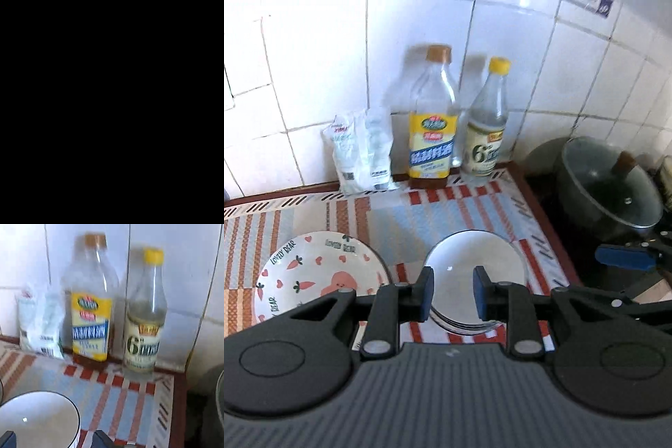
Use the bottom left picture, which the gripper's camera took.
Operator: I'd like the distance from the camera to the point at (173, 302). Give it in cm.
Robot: Its depth is about 44.3 centimeters.
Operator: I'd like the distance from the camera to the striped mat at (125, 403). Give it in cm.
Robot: Its depth is about 42.6 centimeters.
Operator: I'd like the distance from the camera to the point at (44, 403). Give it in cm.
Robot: Its depth is about 28.4 centimeters.
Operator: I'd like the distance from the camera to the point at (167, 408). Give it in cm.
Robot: Its depth is about 42.7 centimeters.
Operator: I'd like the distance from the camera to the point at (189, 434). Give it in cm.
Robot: Its depth is about 40.8 centimeters.
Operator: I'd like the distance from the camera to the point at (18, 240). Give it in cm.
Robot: Its depth is about 41.1 centimeters.
